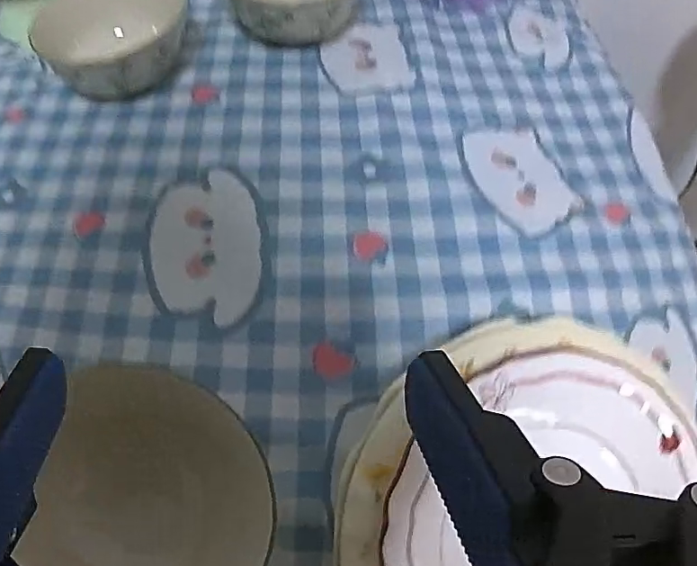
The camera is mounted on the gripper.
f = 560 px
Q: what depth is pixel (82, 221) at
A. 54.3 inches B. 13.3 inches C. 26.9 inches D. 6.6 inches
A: B
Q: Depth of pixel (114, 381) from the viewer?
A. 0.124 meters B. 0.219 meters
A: B
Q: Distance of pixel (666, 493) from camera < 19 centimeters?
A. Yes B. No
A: B
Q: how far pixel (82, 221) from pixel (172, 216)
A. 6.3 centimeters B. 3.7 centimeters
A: A
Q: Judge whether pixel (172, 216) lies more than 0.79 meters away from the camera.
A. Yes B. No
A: B
